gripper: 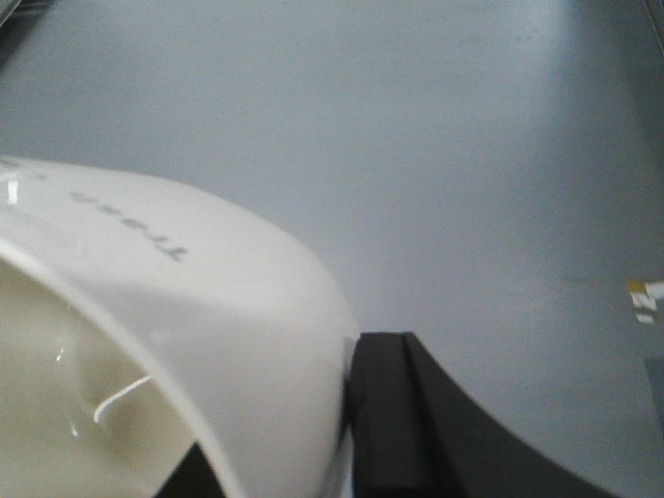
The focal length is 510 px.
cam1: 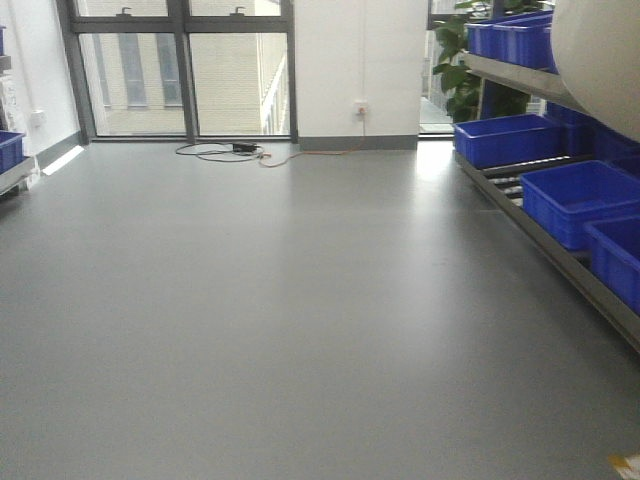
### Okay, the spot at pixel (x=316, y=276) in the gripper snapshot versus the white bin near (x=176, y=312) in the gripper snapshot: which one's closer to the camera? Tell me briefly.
I'd say the white bin near (x=176, y=312) in the gripper snapshot.

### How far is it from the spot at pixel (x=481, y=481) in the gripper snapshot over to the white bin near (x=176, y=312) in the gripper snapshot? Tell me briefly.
Around 4.8cm, point to point.

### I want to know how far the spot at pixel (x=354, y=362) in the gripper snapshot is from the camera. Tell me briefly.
About 10.5cm from the camera.

